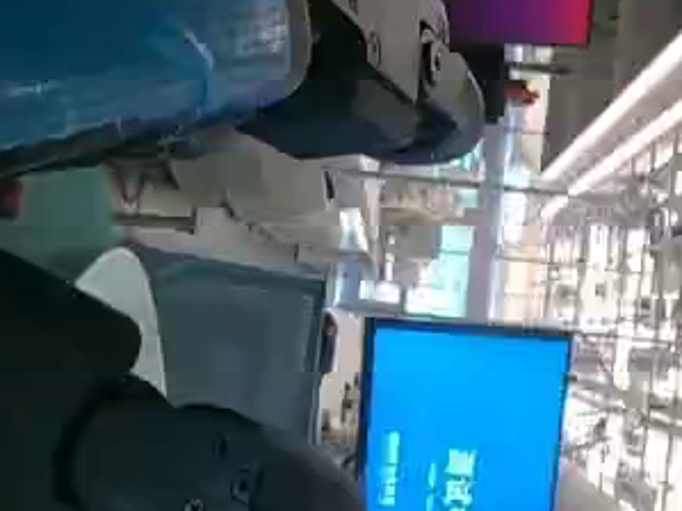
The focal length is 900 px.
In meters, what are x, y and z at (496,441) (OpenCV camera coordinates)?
(0.248, 0.298, 1.425)

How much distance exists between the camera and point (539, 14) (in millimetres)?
1885

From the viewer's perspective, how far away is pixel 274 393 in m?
1.345

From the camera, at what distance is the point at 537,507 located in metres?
1.407

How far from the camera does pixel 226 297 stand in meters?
1.358

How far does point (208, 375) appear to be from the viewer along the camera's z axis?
1.352 meters

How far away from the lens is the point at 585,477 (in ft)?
16.534

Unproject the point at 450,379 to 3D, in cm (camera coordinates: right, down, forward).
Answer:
(17.6, 20.2, 144.4)

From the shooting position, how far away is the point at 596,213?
517.3 cm

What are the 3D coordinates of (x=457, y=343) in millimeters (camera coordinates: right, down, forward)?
(187, 143, 1448)

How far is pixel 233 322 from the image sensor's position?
1354 millimetres

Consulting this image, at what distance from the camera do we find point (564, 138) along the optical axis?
511.6 centimetres
